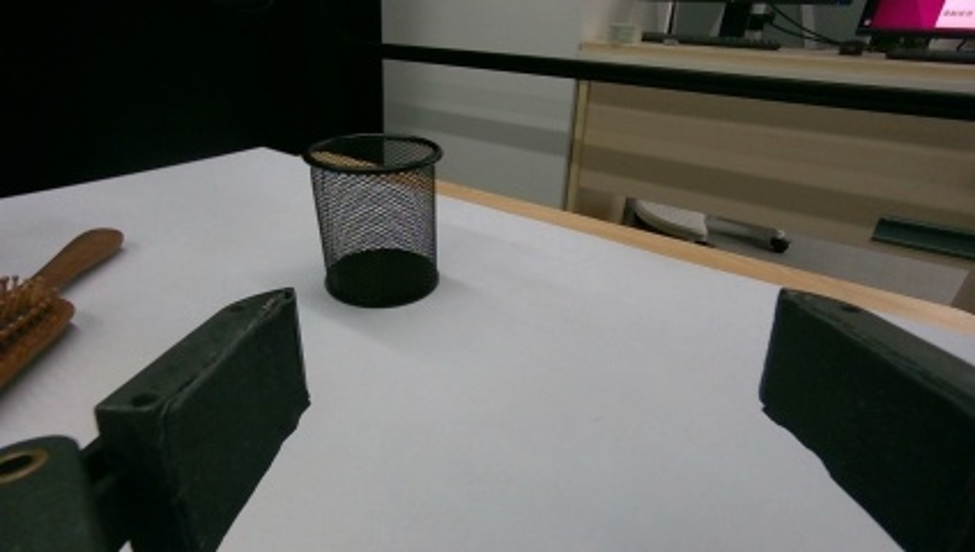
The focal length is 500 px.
Question: Let's figure out how wide the cup is. Use a full sentence.
Answer: To fit around the cup, the fingers should spread 75 millimeters.

Question: how far is it the cup at (x=375, y=217) to the brush at (x=54, y=295)
Use a full sentence.
Answer: The direct distance between the cup and the brush works out to 196 millimeters.

Question: What is the longest measurement of the cup? Use a full sentence.
Answer: The maximum extent of the cup is roughly 125 millimeters.

Question: How far into the scene is the cup, counting from the camera? Use a full sentence.
Answer: Seen from the camera, the cup lies at a depth of 307 millimeters.

